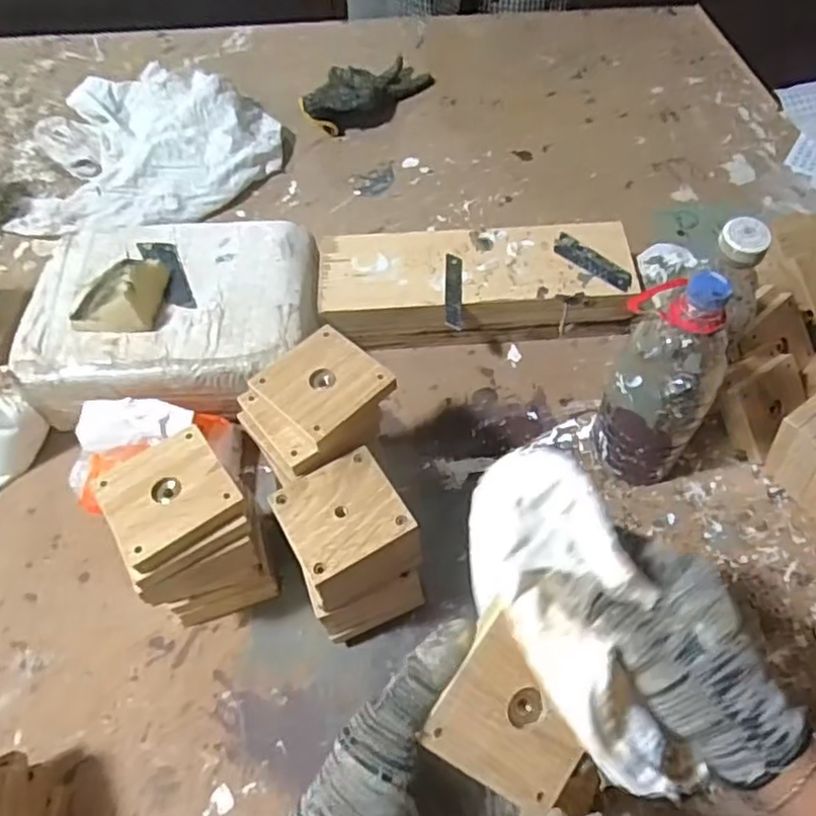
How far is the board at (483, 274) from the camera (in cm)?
71.9
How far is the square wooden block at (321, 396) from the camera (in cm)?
50.0
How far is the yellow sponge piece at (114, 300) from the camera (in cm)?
60.6
